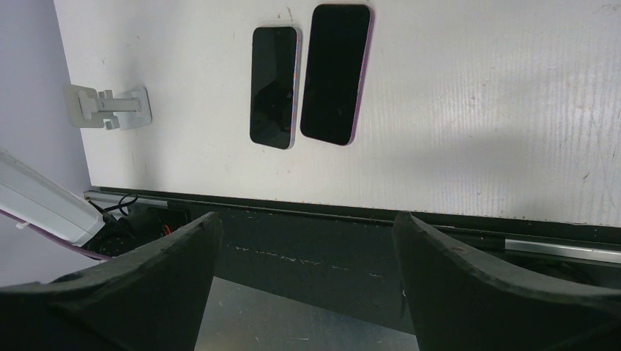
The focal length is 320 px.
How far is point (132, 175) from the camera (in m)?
0.64
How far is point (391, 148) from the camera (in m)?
0.34
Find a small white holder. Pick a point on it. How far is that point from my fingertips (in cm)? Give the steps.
Where the fingertips would meet: pixel (308, 216), depth ≈ 14.9 cm
Small white holder: pixel (97, 110), depth ≈ 49.1 cm
Ahead = object depth − fingertip depth = 49.1 − 14.9 = 34.2 cm
Right of the fingertips ≈ -33.3 cm
Down from the fingertips ≈ -12.5 cm
Distance = √(ahead² + right² + down²) = √(34.2² + (-33.3)² + (-12.5)²) = 49.3 cm
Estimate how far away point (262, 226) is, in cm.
46.4
